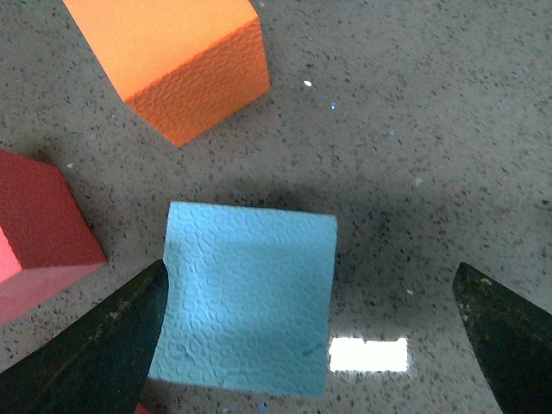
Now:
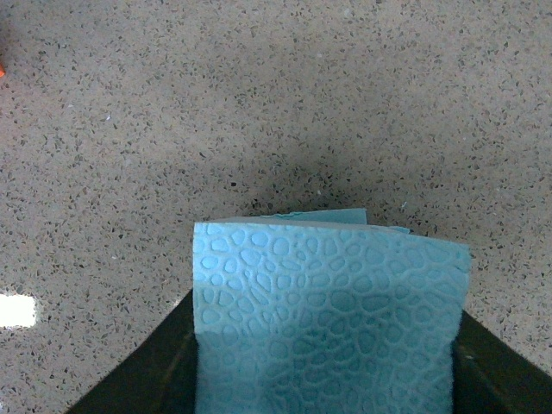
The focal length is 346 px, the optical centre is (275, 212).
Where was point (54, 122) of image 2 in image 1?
[329, 139]
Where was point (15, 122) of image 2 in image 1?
[285, 140]
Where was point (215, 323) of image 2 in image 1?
moved
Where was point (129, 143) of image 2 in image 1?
[418, 160]
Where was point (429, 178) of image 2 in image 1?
out of view
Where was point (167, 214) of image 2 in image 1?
[471, 239]
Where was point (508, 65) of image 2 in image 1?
out of view
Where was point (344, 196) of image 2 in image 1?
out of view
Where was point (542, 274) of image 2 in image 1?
out of view
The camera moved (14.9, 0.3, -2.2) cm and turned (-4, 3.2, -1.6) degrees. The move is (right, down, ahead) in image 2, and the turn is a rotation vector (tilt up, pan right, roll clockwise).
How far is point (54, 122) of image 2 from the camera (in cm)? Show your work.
In image 1: (329, 139)
Lens distortion: small
With the camera's turn undone = (329, 139) rotated by (4, -3.2, 1.6) degrees = (312, 115)
Shift in x = 312 - 54 = 258 px
Pixels from centre = 312 - 275 = 37 px
Depth = (focal length * move right - pixels from centre * move ahead) / shift = (346 * 14.9 - 37 * (-2.2)) / 258 = (5155.4 - (-81.4)) / 258 = 5236.8 / 258 = 20.3 cm
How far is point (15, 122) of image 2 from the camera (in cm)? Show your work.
In image 1: (285, 140)
Lens distortion: small
With the camera's turn undone = (285, 140) rotated by (4, -3.2, 1.6) degrees = (268, 114)
Shift in x = 268 - 15 = 253 px
Pixels from centre = 268 - 275 = -7 px
Depth = (focal length * move right - pixels from centre * move ahead) / shift = (346 * 14.9 - (-7) * (-2.2)) / 253 = (5155.4 - 15.4) / 253 = 5140 / 253 = 20.3 cm
